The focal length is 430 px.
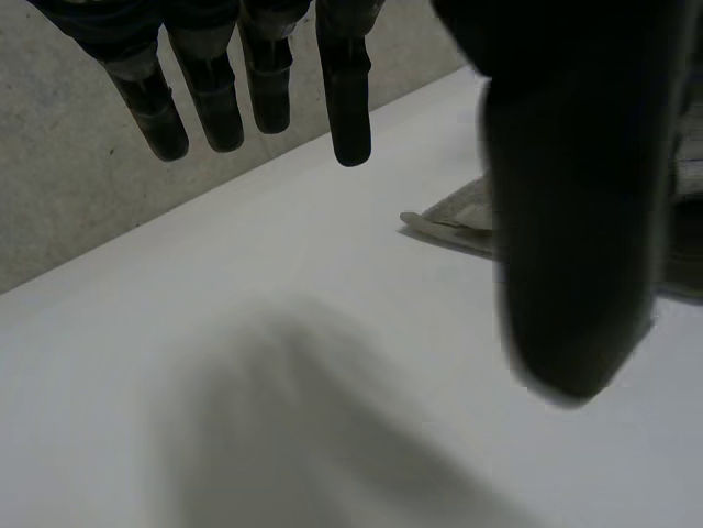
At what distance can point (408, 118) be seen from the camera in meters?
0.68

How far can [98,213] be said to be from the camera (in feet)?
1.85

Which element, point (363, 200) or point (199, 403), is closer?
point (199, 403)

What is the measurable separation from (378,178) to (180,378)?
12.27 inches

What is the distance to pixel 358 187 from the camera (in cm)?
49.5

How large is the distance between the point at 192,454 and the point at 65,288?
0.33m

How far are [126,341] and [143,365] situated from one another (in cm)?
4.4

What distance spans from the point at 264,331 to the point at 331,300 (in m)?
0.05

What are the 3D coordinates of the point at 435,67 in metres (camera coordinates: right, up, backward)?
(0.161, 0.387, -0.831)

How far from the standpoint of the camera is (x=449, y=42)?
83.8 cm

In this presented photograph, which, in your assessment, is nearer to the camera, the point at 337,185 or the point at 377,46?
the point at 337,185

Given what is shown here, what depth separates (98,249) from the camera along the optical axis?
1.807 feet

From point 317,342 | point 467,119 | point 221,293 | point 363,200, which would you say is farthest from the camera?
point 467,119

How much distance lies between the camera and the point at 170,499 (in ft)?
0.72

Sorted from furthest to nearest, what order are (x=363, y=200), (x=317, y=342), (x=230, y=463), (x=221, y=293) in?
(x=363, y=200)
(x=221, y=293)
(x=317, y=342)
(x=230, y=463)

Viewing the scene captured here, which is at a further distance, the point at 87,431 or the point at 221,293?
the point at 221,293

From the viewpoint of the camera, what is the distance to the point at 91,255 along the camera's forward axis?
0.54 m

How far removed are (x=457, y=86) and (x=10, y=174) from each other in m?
0.68

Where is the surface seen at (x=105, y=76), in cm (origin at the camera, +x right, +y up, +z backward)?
(-30.7, 23.8, -53.3)

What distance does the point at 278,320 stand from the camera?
0.32 meters

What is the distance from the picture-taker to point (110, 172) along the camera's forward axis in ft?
1.84

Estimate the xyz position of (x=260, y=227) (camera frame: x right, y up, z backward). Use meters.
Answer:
(-0.099, 0.044, -0.469)

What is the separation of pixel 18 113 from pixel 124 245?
18.7 centimetres
